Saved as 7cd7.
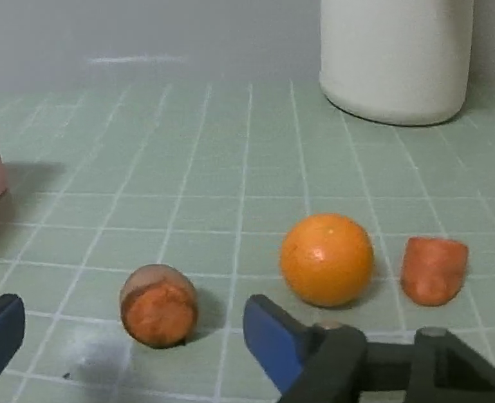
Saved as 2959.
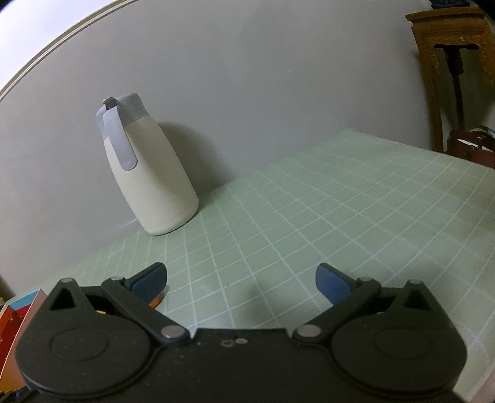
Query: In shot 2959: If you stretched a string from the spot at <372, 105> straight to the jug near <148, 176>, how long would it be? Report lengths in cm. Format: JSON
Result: {"estimate_cm": 62.6}
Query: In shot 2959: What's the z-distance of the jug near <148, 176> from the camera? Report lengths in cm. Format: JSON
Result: {"estimate_cm": 36.4}
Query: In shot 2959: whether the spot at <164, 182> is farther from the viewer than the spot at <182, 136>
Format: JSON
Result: {"estimate": false}
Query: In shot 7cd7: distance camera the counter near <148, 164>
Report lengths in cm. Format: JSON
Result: {"estimate_cm": 30.9}
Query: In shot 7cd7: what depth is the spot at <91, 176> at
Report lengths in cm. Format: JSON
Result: {"estimate_cm": 29.6}
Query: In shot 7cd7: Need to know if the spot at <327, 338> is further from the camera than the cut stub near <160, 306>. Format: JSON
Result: {"estimate": false}
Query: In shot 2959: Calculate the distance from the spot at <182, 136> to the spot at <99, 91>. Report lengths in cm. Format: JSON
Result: {"estimate_cm": 23.3}
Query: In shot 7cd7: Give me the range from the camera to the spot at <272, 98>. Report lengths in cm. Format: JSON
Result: {"estimate_cm": 40.2}
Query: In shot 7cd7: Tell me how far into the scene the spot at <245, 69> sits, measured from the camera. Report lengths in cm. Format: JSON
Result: {"estimate_cm": 47.0}
